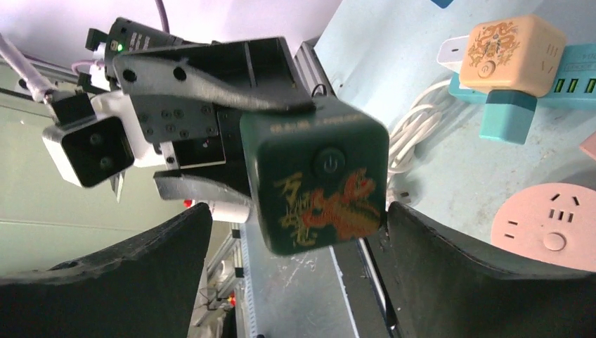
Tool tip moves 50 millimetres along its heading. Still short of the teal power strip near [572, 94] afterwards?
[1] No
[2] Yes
[2] Yes
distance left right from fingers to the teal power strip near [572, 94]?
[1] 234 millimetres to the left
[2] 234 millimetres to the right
[2] 234 millimetres to the right
